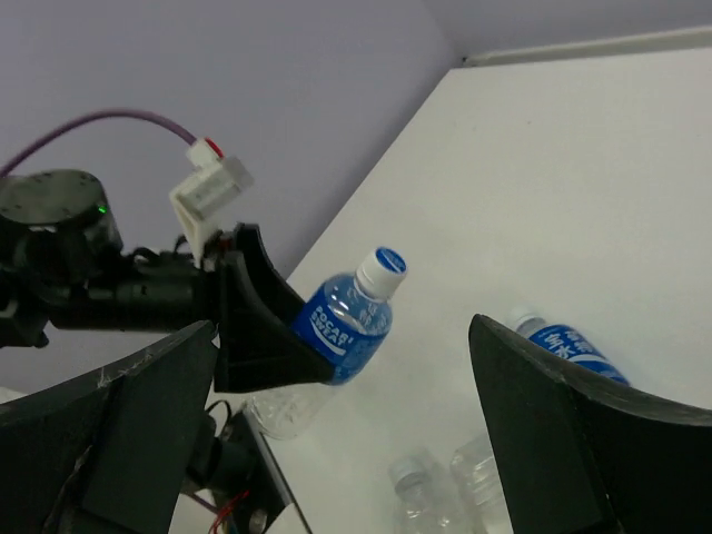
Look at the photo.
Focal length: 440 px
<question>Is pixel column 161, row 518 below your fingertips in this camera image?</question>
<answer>Yes.</answer>
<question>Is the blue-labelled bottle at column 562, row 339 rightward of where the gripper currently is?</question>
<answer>Yes.</answer>
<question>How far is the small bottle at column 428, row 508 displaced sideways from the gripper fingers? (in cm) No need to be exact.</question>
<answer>7 centimeters right.</answer>
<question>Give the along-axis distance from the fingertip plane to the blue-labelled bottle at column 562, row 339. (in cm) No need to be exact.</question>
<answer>11 centimeters.</answer>
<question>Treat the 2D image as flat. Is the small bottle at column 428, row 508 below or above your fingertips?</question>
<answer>Below.</answer>
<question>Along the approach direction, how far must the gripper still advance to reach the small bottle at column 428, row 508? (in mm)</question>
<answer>8 millimeters.</answer>
